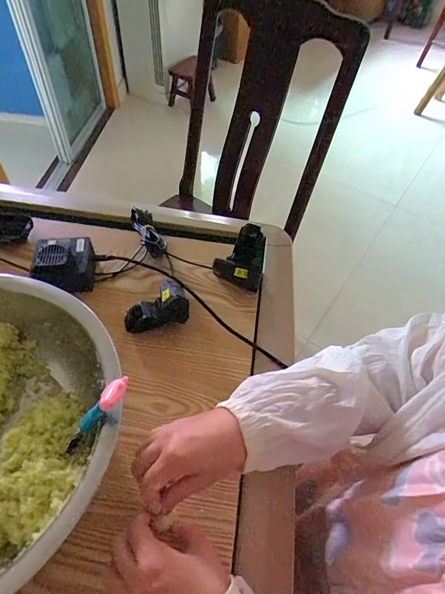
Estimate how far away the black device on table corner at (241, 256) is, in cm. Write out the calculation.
Endpoints: (259, 226), (232, 283)
Physical span ≈ 9.4 cm
Span in the image = √((259 − 232)² + (283 − 226)²) = 63 px
Focal length ≈ 380 px
Distance = focal length × physical span / span in the image = 380 × 9.4 / 63 = 56.7 cm
